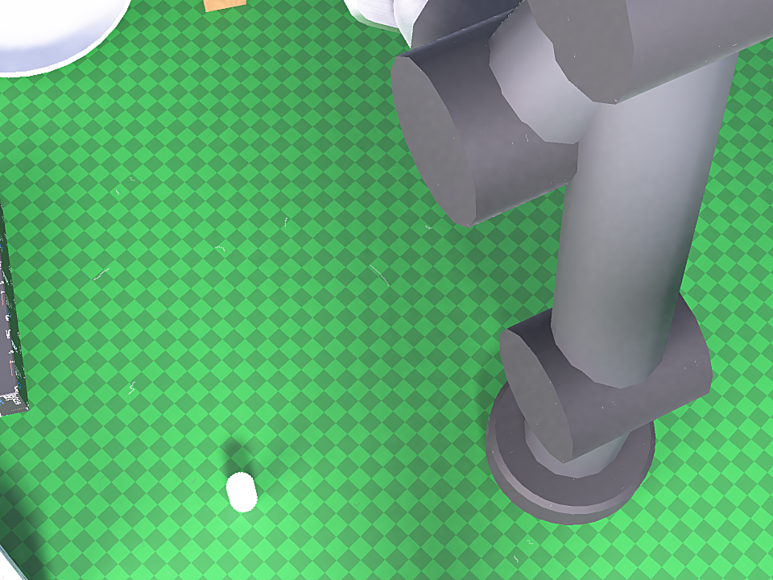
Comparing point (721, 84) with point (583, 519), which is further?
point (583, 519)

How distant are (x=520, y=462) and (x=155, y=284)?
29.1 centimetres

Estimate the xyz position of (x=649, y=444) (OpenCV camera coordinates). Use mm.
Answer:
(173, 101, 883)

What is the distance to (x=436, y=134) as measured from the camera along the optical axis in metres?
0.60

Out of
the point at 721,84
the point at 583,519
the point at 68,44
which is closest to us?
the point at 721,84

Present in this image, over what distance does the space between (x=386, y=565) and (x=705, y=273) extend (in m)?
0.32

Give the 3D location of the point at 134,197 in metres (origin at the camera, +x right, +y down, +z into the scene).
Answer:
(-0.186, -0.068, 0.991)

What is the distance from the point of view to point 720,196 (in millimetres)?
1003

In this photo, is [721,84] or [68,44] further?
[68,44]

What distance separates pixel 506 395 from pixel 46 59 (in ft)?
1.45

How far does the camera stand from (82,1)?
105.9 cm

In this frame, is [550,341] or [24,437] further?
[24,437]

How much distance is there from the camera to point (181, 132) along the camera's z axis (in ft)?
3.33

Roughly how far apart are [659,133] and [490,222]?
437 mm

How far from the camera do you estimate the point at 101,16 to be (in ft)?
3.42

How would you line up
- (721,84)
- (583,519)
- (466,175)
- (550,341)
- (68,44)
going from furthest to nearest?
(68,44), (583,519), (550,341), (466,175), (721,84)

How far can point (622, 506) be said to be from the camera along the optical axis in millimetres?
896

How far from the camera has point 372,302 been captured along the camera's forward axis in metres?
0.96

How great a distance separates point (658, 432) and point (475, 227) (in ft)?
0.65

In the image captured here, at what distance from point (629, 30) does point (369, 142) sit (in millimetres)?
551

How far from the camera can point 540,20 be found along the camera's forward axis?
1.776 feet

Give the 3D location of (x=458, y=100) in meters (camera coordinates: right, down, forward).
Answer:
(0.031, -0.081, 0.574)

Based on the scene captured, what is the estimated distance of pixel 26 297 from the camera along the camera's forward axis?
955 millimetres
